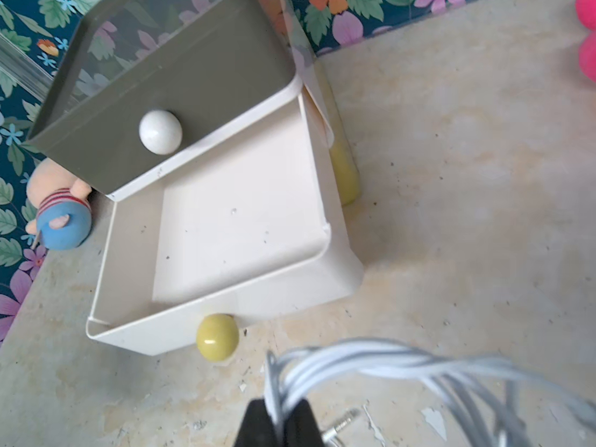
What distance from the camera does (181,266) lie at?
31.7 centimetres

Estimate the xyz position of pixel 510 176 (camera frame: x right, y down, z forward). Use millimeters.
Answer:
(172, -37, 311)

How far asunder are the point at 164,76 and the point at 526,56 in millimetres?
333

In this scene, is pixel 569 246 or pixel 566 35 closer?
pixel 569 246

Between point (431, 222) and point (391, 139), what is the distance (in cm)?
10.2

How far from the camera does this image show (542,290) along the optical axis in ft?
0.87

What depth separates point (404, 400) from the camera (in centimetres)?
26.9

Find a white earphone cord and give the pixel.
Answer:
[406,362]

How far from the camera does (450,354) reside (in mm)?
271

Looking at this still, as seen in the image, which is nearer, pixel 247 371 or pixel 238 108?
pixel 238 108

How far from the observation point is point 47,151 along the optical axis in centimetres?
25.6

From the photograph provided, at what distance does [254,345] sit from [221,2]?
26.6 centimetres

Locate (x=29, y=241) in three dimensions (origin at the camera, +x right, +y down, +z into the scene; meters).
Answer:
(-0.542, 0.034, 0.686)

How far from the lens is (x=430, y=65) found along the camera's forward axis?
0.41 m

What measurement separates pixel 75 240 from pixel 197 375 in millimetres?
348

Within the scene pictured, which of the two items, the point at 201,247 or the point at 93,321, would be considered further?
the point at 201,247

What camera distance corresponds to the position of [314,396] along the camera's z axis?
11.69 inches

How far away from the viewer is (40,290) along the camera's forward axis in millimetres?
575
